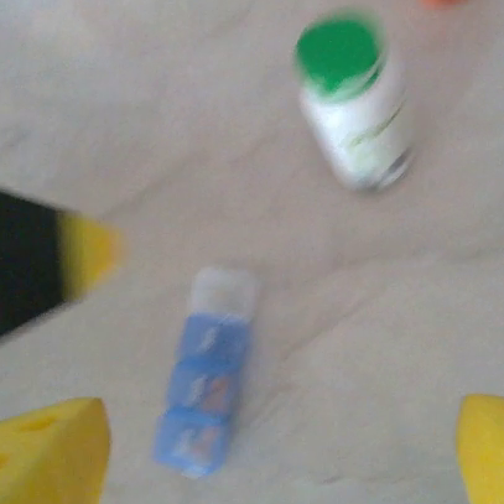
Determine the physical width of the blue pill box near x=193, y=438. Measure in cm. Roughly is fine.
roughly 4 cm
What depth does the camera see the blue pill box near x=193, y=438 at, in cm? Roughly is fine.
roughly 28 cm
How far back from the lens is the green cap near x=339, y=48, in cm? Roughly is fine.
roughly 23 cm
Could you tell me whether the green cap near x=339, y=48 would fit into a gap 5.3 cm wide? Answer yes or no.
yes
